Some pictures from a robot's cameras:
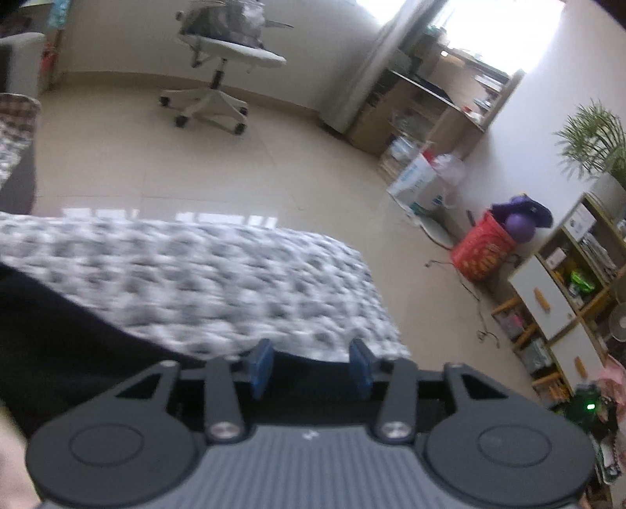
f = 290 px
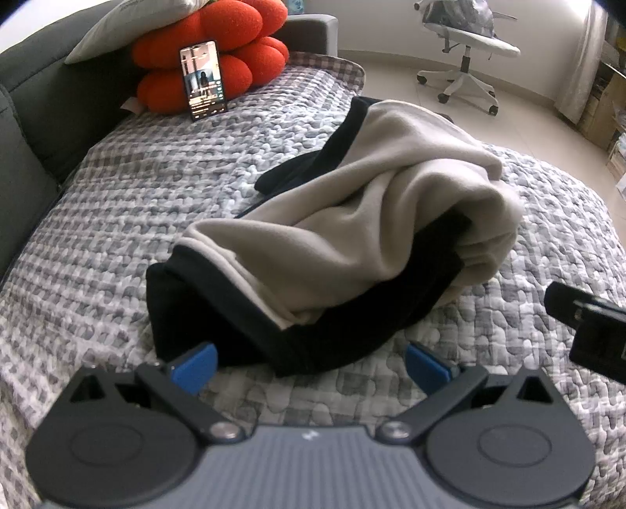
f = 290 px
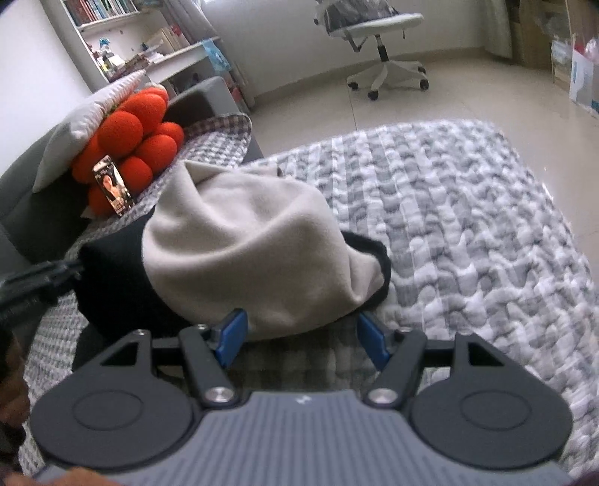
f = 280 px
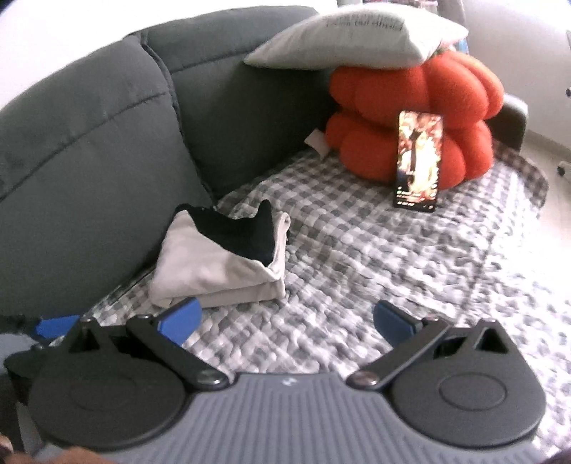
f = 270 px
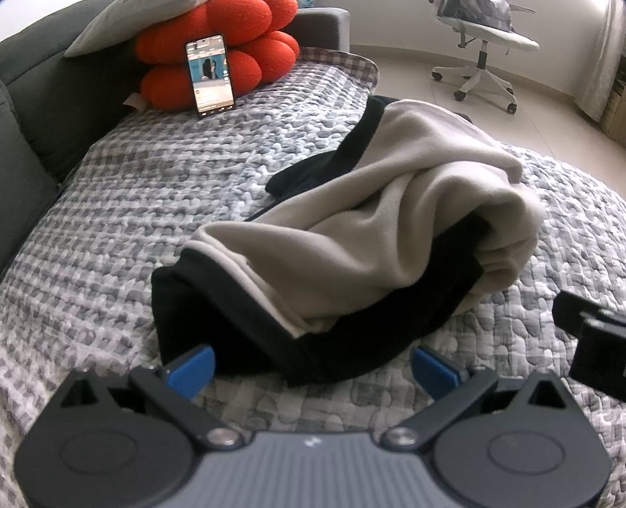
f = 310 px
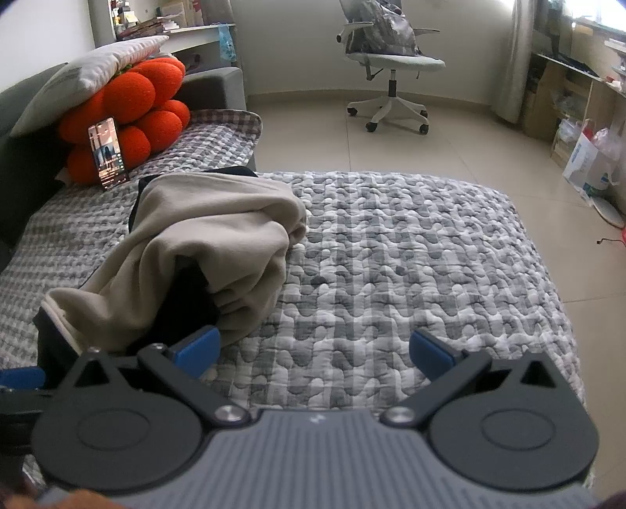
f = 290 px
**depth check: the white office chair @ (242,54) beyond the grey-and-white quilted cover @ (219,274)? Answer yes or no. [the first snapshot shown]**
Yes.

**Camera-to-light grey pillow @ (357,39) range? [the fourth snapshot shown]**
About 0.32 m from the camera.

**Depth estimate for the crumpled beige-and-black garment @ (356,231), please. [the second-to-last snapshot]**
0.18 m.

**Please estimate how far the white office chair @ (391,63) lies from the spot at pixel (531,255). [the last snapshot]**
Looks like 1.40 m.

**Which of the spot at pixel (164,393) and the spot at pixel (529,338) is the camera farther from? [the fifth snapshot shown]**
I think the spot at pixel (529,338).

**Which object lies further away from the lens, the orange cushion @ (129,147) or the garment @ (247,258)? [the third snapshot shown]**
The orange cushion, it's more distant.

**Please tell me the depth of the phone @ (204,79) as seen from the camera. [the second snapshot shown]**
Looks like 0.44 m.

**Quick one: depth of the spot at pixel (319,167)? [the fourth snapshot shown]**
Around 0.53 m.

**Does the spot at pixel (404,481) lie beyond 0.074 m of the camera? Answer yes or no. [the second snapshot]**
No.

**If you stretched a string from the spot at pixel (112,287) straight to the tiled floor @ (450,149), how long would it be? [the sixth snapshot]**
Estimated: 1.67 m.

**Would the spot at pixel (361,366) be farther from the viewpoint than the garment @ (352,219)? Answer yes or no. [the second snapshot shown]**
Yes.

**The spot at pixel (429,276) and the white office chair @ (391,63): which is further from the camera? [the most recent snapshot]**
My answer is the white office chair @ (391,63).

